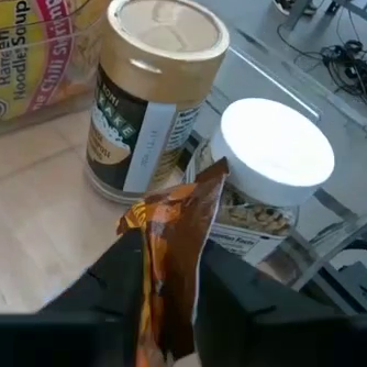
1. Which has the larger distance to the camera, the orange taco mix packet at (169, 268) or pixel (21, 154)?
Pixel (21, 154)
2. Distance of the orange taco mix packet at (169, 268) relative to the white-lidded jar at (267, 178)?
Roughly 5.3 cm
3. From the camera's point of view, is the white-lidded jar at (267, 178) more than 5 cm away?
Yes
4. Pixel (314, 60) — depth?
Roughly 226.1 cm
